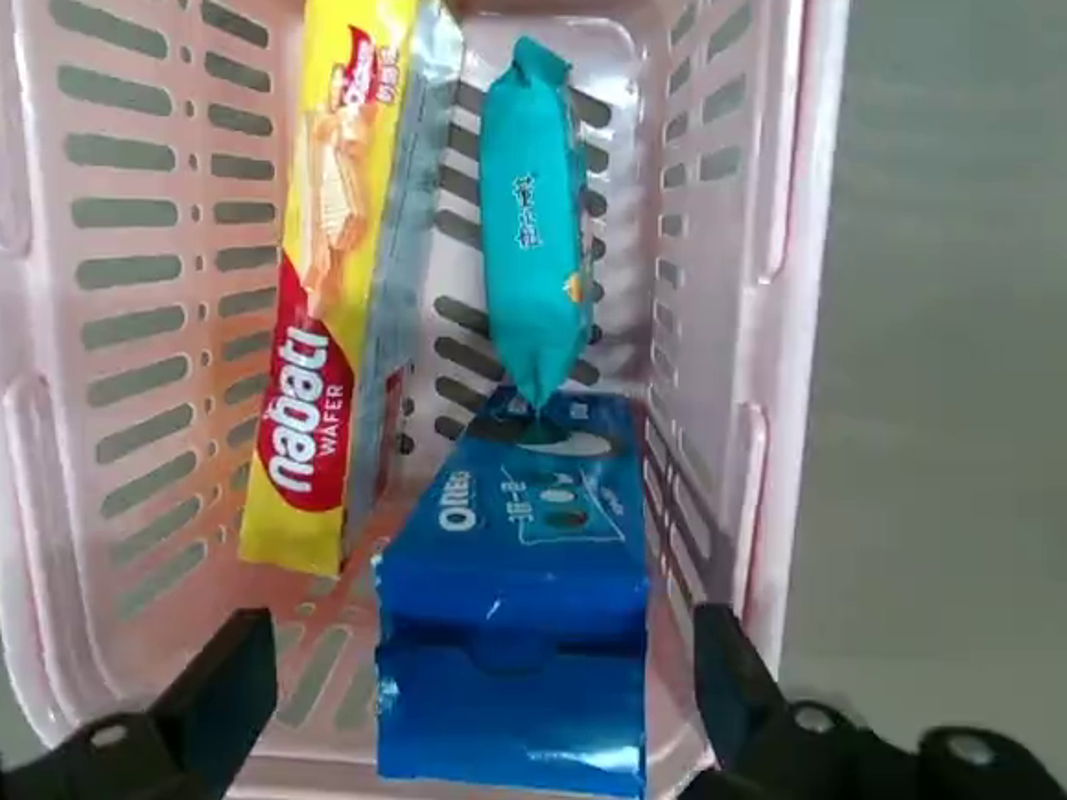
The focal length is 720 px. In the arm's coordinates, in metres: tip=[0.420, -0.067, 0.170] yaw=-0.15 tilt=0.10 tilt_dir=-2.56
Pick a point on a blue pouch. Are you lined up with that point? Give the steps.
Blue pouch: at (518, 623)
Spot straight below the gripper: (490, 610)
Gap right in the picture ≈ 0.006 m
Gap up in the picture ≈ 0.000 m
Picture right, in the arm's axes = (cos(yaw), sin(yaw)) = (cos(-0.15), sin(-0.15)) = (0.989, -0.149)
Picture up, in the arm's axes = (-sin(yaw), cos(yaw)) = (0.149, 0.989)
Move = gap right * picture right + gap up * picture up = 0.006 * (0.989, -0.149) + 0.000 * (0.149, 0.989) = (0.006, -0.001) m
New position = tip + move = (0.420, -0.067) + (0.006, -0.001) = (0.426, -0.068) m
Length of the move = sqrt(0.006^2 + (-0.001)^2) = 0.006 m
Lined up (within 0.02 m)? 0.006 < 0.02, so yes
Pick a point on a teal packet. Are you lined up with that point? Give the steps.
Teal packet: at (537, 220)
Spot straight below the gripper: (490, 610)
Gap right in the picture ≈ 0.002 m
Gap up in the picture ≈ 0.085 m
Picture right, in the arm's axes = (cos(yaw), sin(yaw)) = (cos(-0.15), sin(-0.15)) = (0.989, -0.149)
Picture up, in the arm's axes = (-sin(yaw), cos(yaw)) = (0.149, 0.989)
Move = gap right * picture right + gap up * picture up = 0.002 * (0.989, -0.149) + 0.085 * (0.149, 0.989) = (0.015, 0.084) m
New position = tip + move = (0.420, -0.067) + (0.015, 0.084) = (0.435, 0.017) m
Length of the move = sqrt(0.015^2 + 0.084^2) = 0.085 m
Lined up (within 0.02 m)? 0.085 >= 0.02, so no
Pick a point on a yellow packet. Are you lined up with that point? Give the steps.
Yellow packet: at (334, 268)
Spot straight below the gripper: (490, 610)
Gap right in the picture ≈ -0.055 m
Gap up in the picture ≈ 0.071 m
Picture right, in the arm's axes = (cos(yaw), sin(yaw)) = (cos(-0.15), sin(-0.15)) = (0.989, -0.149)
Picture up, in the arm's axes = (-sin(yaw), cos(yaw)) = (0.149, 0.989)
Move = gap right * picture right + gap up * picture up = -0.055 * (0.989, -0.149) + 0.071 * (0.149, 0.989) = (-0.044, 0.078) m
New position = tip + move = (0.420, -0.067) + (-0.044, 0.078) = (0.376, 0.011) m
Length of the move = sqrt((-0.044)^2 + 0.078^2) = 0.090 m
Lined up (within 0.02 m)? 0.090 >= 0.02, so no
